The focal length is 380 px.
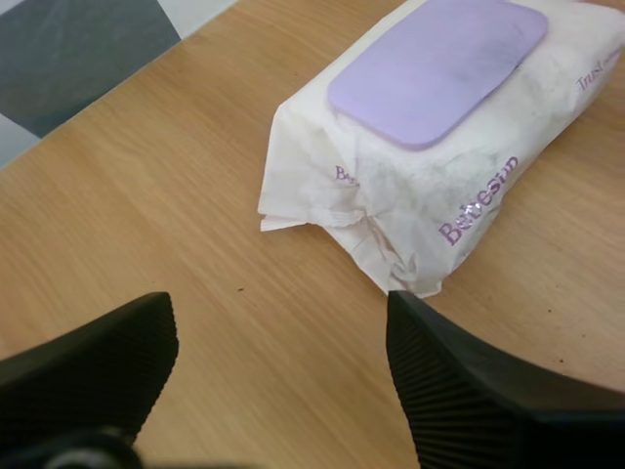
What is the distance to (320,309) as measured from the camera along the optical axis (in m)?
0.215

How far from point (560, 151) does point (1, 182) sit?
407mm

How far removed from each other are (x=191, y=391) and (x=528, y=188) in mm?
229

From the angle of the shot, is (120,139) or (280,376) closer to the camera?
(280,376)

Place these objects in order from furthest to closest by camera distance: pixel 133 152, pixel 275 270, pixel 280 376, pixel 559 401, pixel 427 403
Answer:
1. pixel 133 152
2. pixel 275 270
3. pixel 280 376
4. pixel 427 403
5. pixel 559 401

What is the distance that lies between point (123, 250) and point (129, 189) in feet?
0.165

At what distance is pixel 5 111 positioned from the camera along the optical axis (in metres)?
0.294

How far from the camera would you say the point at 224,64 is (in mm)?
322

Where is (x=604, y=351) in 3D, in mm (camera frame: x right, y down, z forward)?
(140, 58, 185)

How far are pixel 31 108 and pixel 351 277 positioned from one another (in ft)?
0.959

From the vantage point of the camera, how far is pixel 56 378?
67mm

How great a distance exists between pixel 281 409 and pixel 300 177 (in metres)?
0.123

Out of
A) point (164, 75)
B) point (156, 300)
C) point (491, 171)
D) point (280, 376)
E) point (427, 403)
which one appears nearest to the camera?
point (427, 403)

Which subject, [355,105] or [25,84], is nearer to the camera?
[355,105]

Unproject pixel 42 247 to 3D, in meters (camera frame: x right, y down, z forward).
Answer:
(-0.193, 0.010, 0.261)

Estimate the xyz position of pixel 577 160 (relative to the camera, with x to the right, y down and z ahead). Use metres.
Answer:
(0.161, -0.045, 0.234)

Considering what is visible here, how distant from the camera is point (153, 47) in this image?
0.335m

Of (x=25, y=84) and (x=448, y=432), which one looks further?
(x=25, y=84)

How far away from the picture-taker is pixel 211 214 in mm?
254

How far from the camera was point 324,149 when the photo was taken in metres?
0.201

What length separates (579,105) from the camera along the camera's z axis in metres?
0.183

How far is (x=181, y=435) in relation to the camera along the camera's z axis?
0.638ft

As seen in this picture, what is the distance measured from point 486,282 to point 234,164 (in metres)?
0.182
